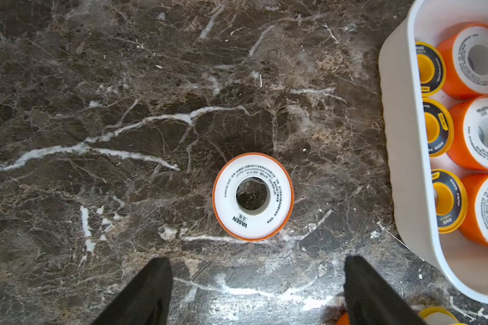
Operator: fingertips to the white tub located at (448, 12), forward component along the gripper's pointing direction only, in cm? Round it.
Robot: Roughly 19 centimeters ahead of the tips.
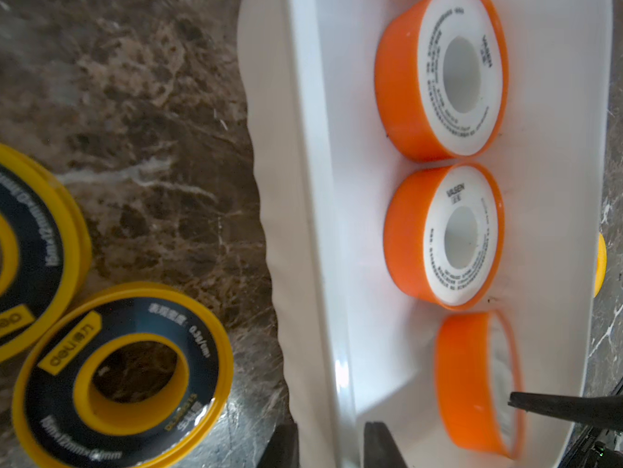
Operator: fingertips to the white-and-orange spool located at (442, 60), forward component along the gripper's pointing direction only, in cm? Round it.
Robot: Roughly 10 centimeters ahead of the tips.
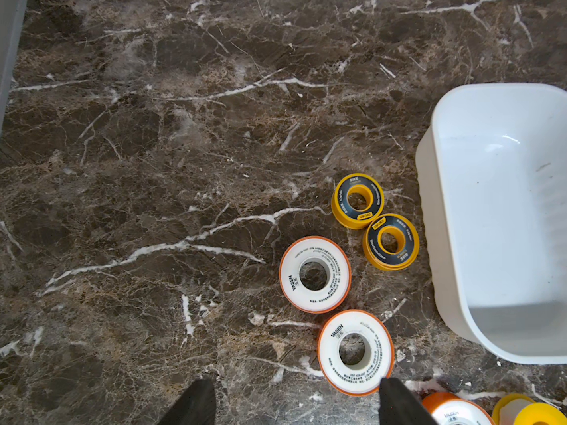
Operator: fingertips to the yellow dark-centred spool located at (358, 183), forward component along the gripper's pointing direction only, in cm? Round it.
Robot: Roughly 23 centimeters ahead of the tips.
